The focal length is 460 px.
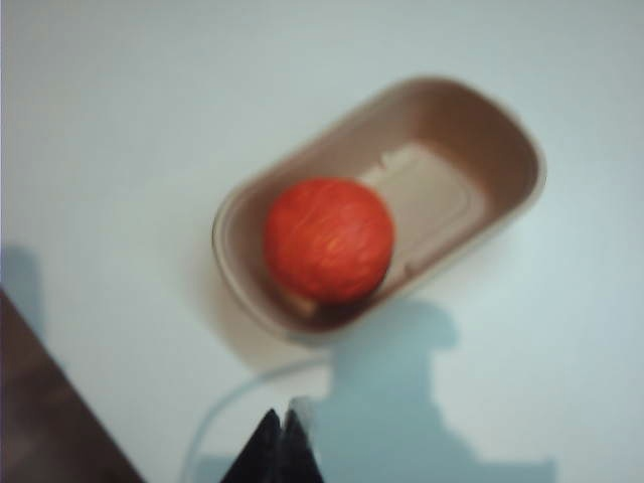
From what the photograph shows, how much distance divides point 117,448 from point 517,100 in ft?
1.147

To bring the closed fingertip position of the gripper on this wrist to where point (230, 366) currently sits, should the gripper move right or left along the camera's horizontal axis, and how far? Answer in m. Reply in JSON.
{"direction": "left", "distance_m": 0.051}

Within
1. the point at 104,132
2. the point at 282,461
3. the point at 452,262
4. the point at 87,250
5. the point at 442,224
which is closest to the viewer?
the point at 282,461

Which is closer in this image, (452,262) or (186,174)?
(452,262)

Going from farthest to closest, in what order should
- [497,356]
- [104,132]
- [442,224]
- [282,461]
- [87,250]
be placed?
1. [104,132]
2. [87,250]
3. [442,224]
4. [497,356]
5. [282,461]

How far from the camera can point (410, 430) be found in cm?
25.7

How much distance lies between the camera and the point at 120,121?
0.374 metres

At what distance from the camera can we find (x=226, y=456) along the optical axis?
0.266 metres

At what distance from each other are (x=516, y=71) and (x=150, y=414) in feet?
1.123

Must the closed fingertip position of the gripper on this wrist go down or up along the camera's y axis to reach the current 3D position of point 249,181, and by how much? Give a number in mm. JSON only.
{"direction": "up", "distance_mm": 72}

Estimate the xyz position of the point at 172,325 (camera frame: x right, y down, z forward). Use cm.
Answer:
(-10.2, 5.6, 30.0)

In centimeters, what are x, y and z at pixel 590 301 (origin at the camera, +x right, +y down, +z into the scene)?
(15.4, 3.6, 26.9)

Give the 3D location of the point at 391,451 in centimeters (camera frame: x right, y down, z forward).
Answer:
(3.6, 11.7, 25.5)

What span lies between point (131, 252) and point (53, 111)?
0.534 feet

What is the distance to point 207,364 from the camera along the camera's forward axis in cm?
28.8

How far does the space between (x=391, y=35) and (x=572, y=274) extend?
227 millimetres

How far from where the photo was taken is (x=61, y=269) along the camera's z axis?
0.329m

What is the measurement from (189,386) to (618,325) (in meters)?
0.255

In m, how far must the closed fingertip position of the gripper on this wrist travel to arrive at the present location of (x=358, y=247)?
0.142

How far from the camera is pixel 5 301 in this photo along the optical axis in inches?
12.80

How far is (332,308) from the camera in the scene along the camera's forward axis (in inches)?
11.09

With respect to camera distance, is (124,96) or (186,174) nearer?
(186,174)

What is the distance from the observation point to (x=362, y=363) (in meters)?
0.274

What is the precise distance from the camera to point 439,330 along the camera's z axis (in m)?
0.275

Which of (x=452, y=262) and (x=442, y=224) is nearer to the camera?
(x=452, y=262)

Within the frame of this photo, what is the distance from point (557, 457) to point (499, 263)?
110mm

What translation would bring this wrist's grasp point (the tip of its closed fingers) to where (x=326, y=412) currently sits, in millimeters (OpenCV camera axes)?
(8, 63, 171)
